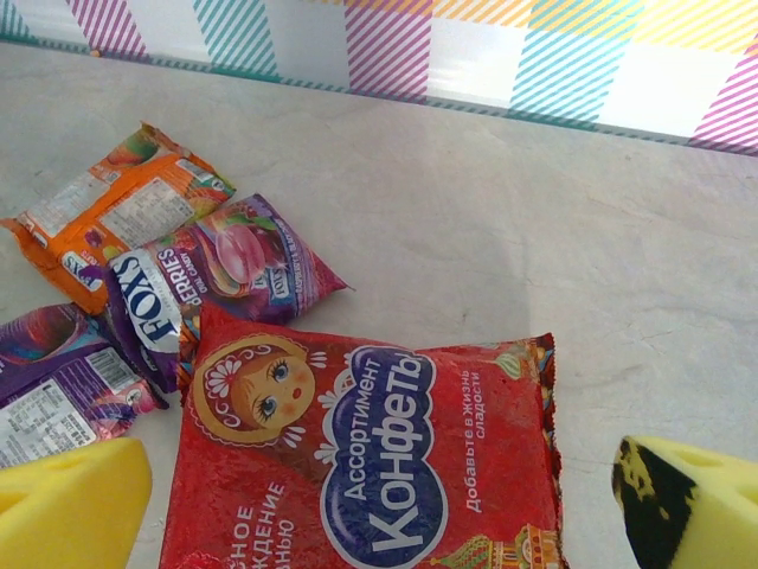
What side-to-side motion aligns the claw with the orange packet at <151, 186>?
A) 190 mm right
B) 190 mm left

B

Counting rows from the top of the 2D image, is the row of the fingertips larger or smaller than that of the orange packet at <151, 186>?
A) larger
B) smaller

A

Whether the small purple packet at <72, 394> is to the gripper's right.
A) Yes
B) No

B

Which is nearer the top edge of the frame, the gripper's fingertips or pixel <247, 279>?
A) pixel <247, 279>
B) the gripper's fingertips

A

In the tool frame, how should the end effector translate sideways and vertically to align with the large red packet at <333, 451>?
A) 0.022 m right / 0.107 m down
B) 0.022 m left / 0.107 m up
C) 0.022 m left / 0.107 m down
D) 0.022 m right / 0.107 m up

C

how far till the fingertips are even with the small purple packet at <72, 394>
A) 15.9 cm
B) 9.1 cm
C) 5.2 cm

A

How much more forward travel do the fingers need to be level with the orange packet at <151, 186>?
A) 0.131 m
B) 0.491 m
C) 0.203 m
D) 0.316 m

D

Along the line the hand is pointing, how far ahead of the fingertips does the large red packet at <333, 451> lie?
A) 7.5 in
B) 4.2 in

B

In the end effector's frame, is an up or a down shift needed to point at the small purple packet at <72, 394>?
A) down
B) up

A

